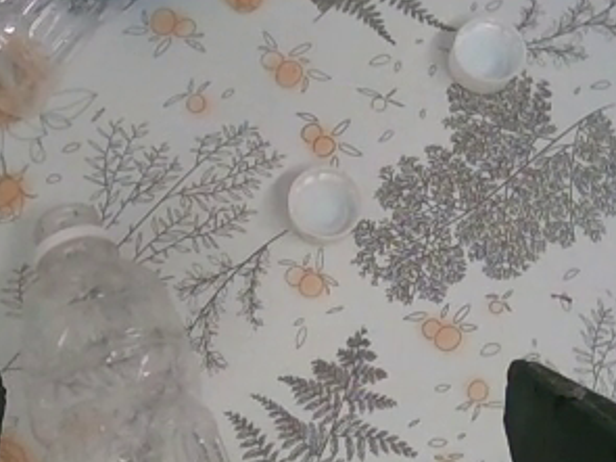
If rows were numbered upward starting from the bottom edge, which of the plain bottle seen at (130, 458) or the loose caps would be in a lower-numbered row? the plain bottle
Which way would a fan aimed from the plain bottle seen at (130, 458) at the loose caps push the air, left or right as seen by the camera? right
Tearing strips off a print of this image starting at its bottom, which of the loose caps or the plain bottle seen at (130, 458) is torn away first? the plain bottle
Is the horizontal gap from the loose caps to the right edge bigger than half the image width? no
With sorted(objs, key=lambda o: o.x), would the plain bottle seen at (130, 458) appear before or after a detection at the image's centre column? before
